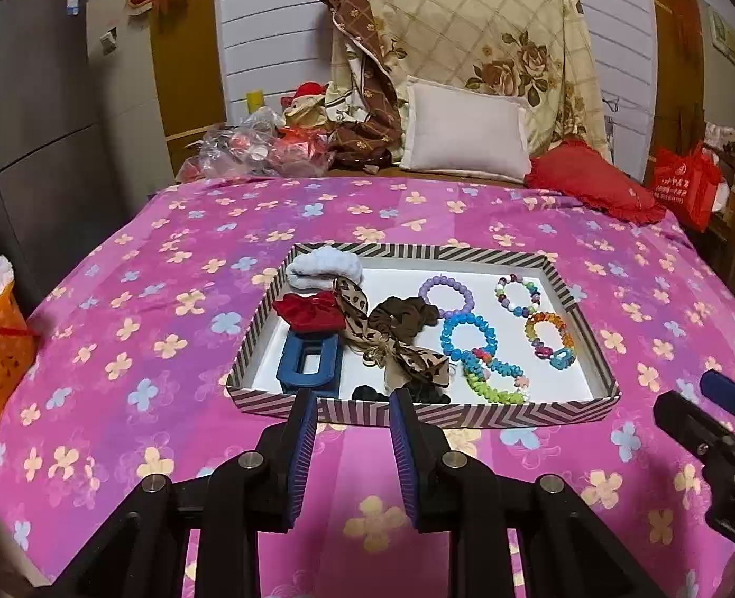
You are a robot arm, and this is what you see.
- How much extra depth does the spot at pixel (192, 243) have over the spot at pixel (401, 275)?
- 110 millimetres
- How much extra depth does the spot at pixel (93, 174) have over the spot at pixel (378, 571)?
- 742 millimetres
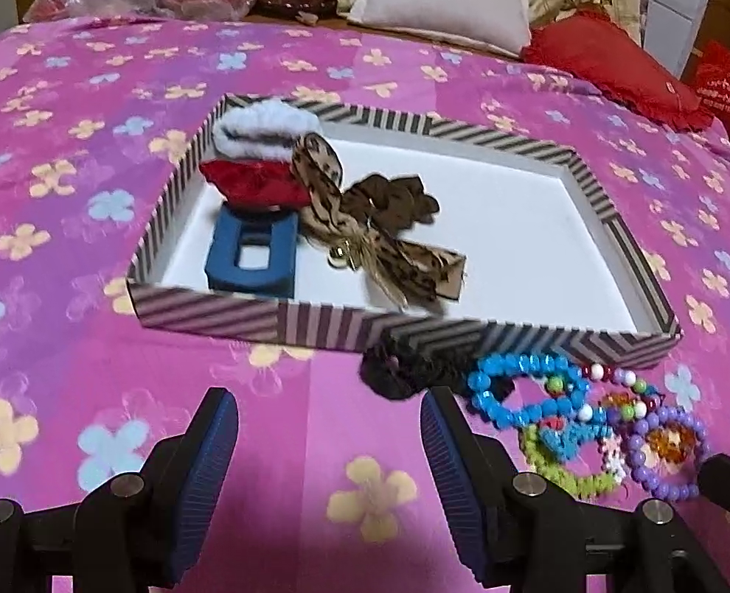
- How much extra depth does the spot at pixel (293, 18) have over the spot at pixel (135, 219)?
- 514 millimetres
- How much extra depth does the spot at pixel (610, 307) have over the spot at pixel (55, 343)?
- 92 millimetres
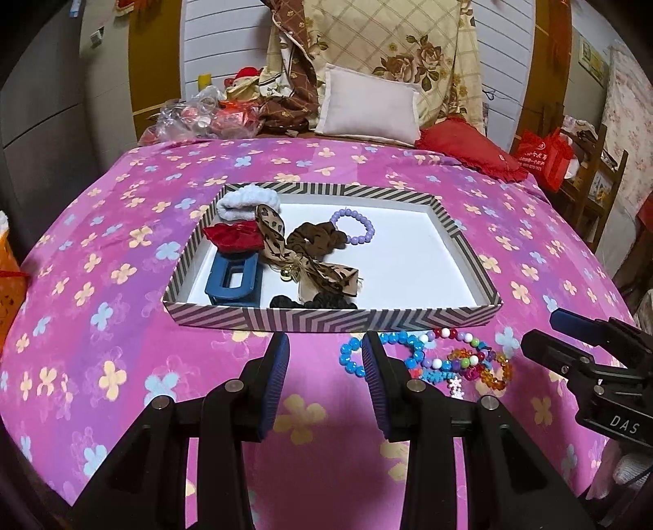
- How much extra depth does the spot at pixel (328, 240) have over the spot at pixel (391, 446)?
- 115 millimetres
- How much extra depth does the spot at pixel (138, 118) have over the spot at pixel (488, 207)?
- 405 millimetres
